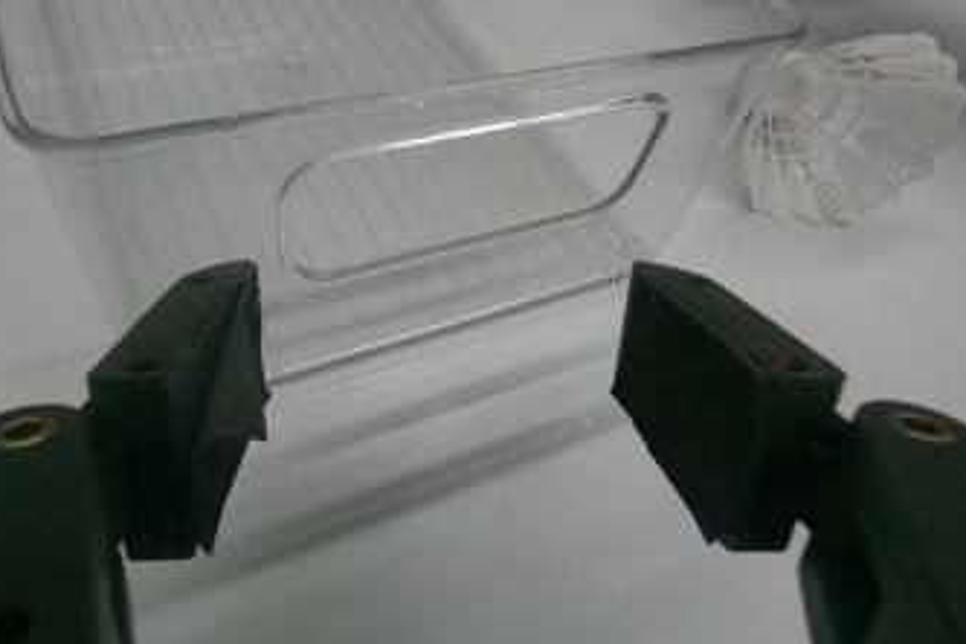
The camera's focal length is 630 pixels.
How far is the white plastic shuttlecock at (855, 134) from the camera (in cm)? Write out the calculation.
Real span ≈ 5.7 cm
Edges: (835, 46), (872, 207)
Apparent span = √((872 - 835)² + (207 - 46)²) = 165 px
Distance = focal length · real span / apparent span = 630 · 5.7 / 165 = 21.8 cm
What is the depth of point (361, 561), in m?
0.139
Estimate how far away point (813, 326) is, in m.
0.196
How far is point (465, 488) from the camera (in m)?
0.152
